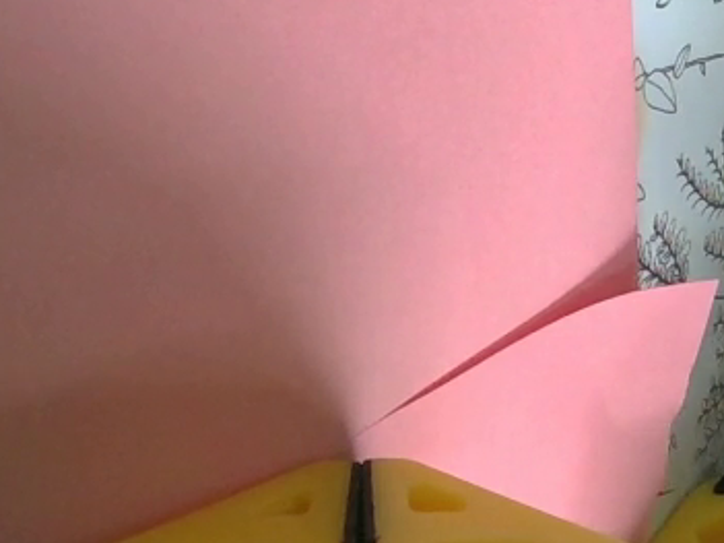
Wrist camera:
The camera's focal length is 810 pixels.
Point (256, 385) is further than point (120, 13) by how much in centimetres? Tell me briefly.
Depth-wise, point (256, 385) exceeds point (120, 13) by 2.0 centimeters.
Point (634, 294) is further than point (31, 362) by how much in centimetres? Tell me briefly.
Depth-wise, point (634, 294) exceeds point (31, 362) by 6.9 centimeters.
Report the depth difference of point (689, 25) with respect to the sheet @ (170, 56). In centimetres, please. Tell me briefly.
Taking the sheet @ (170, 56) as the reference, point (689, 25) is farther away by 6.1 centimeters.
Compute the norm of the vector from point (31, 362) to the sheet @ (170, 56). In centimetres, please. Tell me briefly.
From point (31, 362) to the sheet @ (170, 56) it is 2.8 centimeters.
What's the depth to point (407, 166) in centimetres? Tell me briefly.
From where the picture was taken, point (407, 166) is about 9.1 centimeters away.
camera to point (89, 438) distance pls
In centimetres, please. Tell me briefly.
The camera sees point (89, 438) at a depth of 7.2 centimeters.
